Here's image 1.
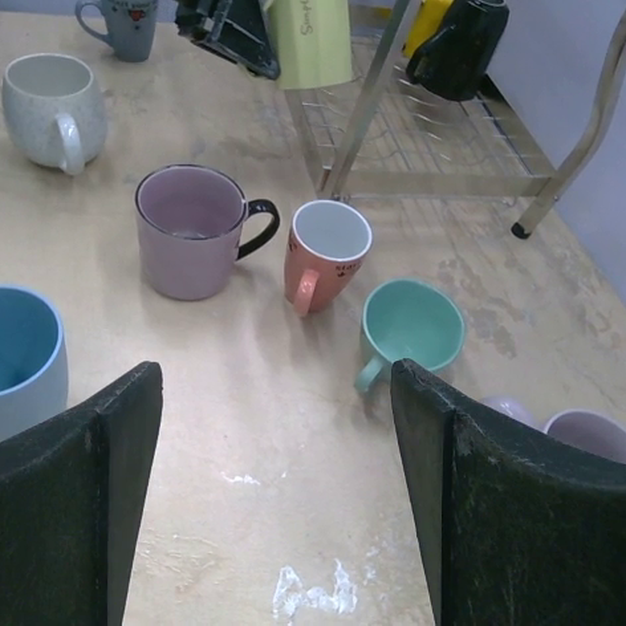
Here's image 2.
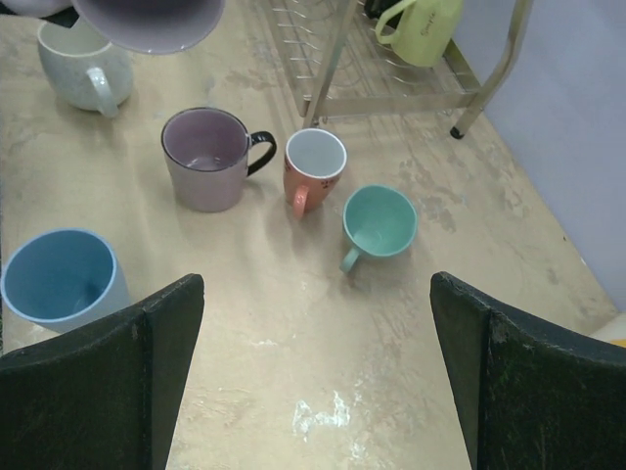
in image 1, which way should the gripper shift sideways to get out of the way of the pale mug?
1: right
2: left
1
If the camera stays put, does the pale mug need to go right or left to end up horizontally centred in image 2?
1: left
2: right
2
